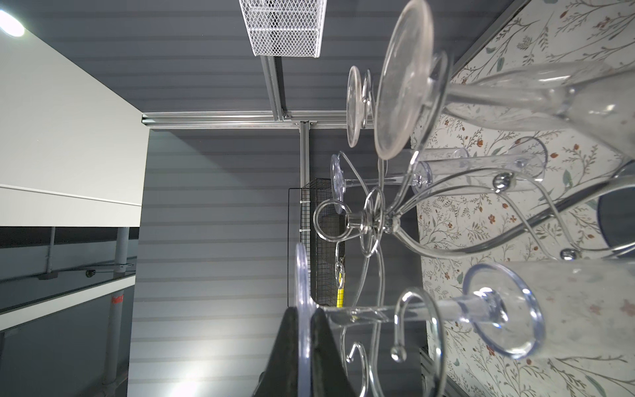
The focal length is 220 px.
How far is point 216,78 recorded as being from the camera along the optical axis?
0.62 meters

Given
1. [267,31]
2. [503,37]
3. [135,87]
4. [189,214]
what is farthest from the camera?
[189,214]

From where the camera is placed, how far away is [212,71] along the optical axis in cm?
58.5

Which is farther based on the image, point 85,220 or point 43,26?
point 85,220

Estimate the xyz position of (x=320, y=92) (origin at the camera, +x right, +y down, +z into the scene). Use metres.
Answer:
(0.044, -0.293, 0.688)

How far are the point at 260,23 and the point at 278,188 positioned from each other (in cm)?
52.6

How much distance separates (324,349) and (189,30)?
0.59 metres

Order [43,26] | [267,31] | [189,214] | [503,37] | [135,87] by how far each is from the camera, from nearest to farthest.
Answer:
1. [267,31]
2. [503,37]
3. [43,26]
4. [135,87]
5. [189,214]

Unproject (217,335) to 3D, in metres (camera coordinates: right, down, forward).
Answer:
(-0.285, 0.428, 0.713)

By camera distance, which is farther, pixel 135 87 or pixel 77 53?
pixel 135 87

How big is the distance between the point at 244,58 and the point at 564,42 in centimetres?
57.9

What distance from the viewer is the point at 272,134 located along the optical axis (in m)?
0.81

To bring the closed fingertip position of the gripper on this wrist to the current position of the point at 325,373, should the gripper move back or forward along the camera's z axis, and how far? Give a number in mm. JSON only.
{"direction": "back", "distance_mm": 33}

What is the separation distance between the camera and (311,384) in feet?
0.20

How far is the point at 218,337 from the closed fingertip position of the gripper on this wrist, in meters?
0.78

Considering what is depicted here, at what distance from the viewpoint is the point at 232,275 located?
29.16 inches

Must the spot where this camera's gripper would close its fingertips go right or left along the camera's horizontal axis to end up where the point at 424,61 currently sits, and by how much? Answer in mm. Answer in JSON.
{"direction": "right", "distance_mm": 52}

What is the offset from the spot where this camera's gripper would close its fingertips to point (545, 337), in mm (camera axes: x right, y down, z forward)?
(107, 9, 4)

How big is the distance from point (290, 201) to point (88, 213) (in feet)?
6.38

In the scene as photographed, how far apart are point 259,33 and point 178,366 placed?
0.88 m

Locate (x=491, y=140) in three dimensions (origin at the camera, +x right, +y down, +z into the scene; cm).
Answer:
(37.1, -9.9, 44.3)

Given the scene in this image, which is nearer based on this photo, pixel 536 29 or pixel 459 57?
pixel 536 29

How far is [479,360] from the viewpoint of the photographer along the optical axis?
47.9 cm

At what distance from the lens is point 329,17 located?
17.36 inches

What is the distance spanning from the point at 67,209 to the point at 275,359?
2.31 metres

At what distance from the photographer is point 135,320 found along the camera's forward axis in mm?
711

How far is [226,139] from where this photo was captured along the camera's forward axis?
0.81m
